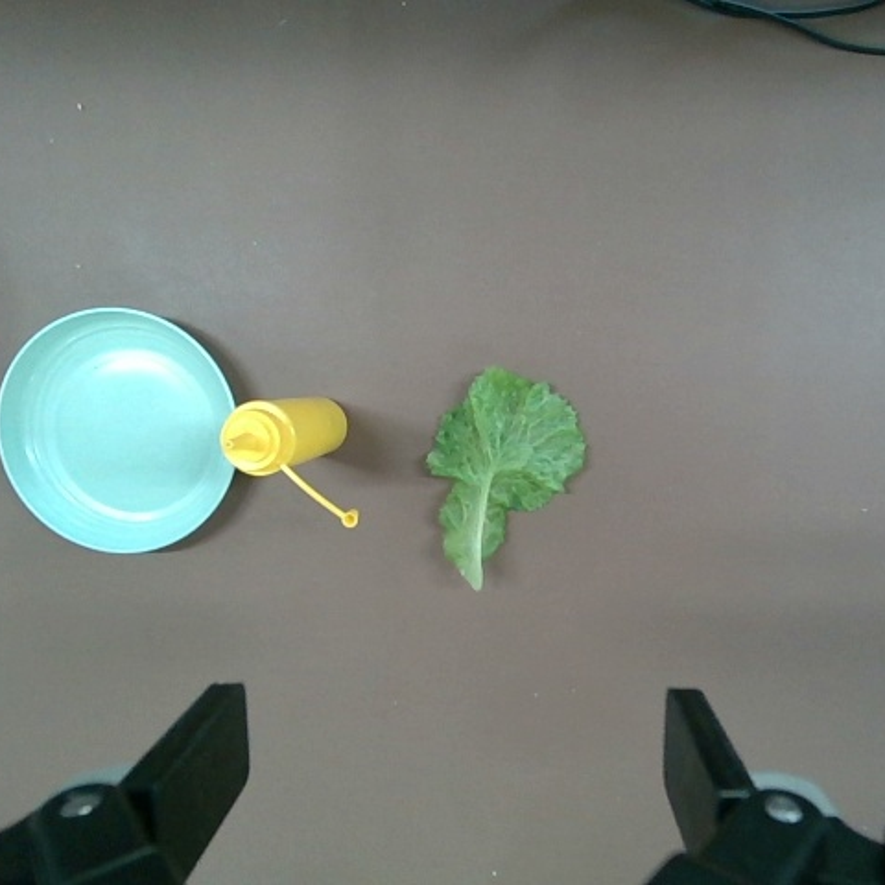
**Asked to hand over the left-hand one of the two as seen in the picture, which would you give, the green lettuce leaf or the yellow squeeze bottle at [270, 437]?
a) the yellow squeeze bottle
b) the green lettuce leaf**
a

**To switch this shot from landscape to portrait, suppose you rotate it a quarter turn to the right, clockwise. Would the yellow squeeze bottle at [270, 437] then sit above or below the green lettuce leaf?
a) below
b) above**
b

